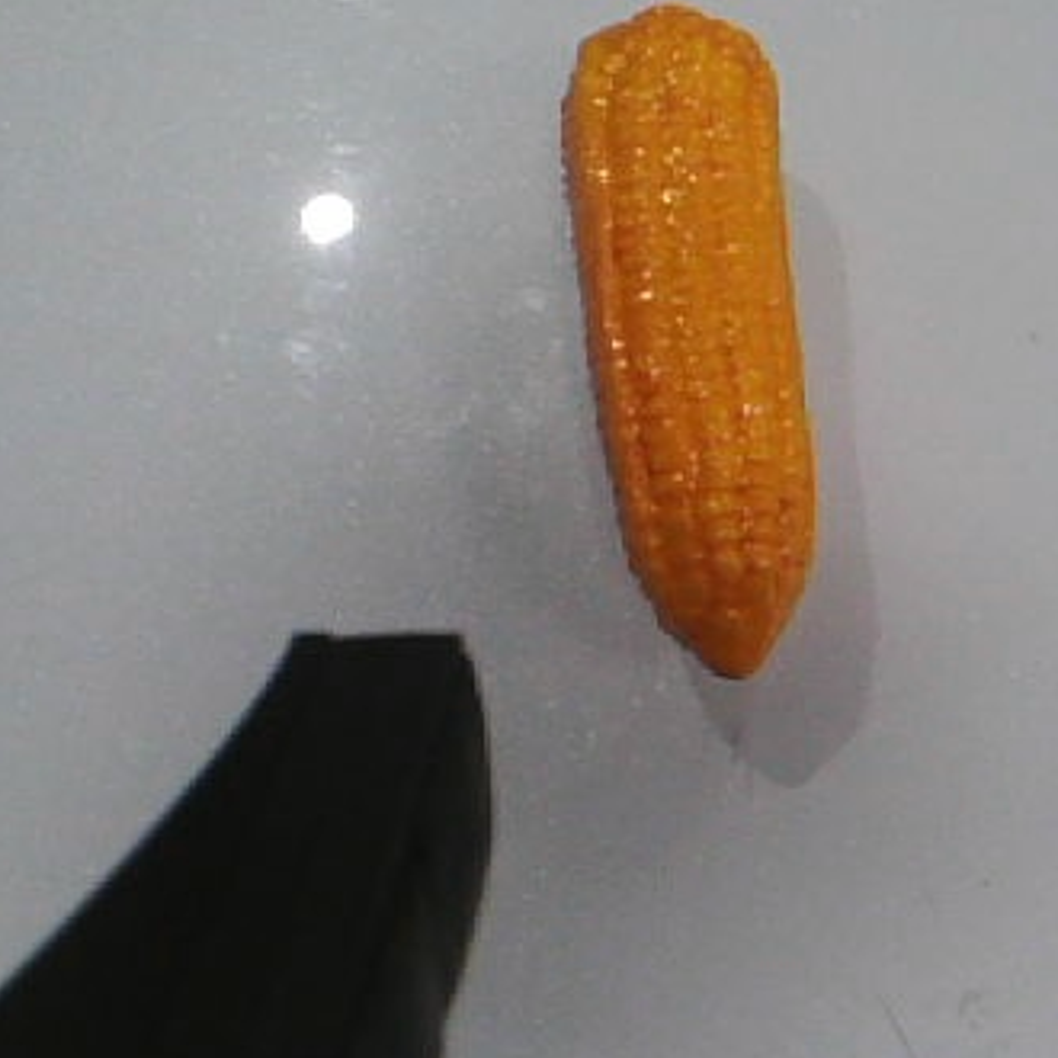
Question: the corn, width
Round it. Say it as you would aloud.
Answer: Four centimetres

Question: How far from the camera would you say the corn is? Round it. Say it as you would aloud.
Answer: Thirty-one centimetres

